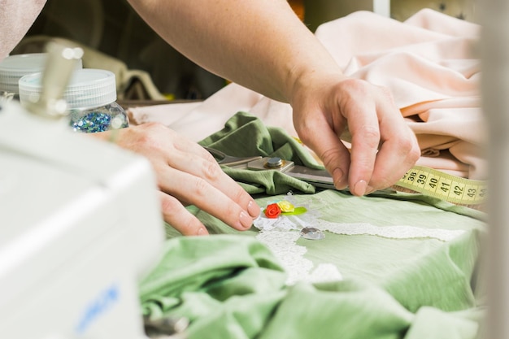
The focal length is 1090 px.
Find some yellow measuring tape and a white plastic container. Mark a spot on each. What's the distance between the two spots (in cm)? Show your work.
Yellow measuring tape: pixel (444, 185), depth ~ 88.8 cm
White plastic container: pixel (84, 99), depth ~ 83.7 cm
Difference across the image ~ 29.4 cm
Depth difference = 88.8 - 83.7 = 5.1 cm
Distance = sqrt(difference across the image**2 + depth difference**2) = sqrt(29.4**2 + 5.1**2) = 29.8 cm
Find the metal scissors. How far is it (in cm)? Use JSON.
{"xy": [280, 167], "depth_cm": 90.6}
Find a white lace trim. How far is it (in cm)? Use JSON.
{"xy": [327, 271], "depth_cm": 72.8}
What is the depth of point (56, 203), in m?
0.490
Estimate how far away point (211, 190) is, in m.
0.770
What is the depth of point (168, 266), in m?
0.639
